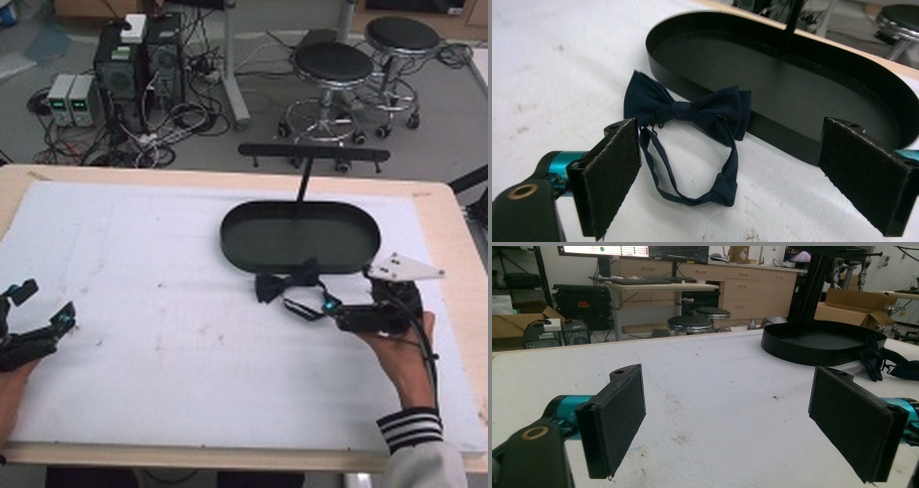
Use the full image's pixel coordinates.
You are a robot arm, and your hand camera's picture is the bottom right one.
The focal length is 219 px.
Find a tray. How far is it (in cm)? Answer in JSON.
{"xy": [818, 340], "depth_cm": 51.4}
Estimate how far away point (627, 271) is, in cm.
177.3
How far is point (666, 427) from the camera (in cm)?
20.8
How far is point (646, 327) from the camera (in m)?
2.03
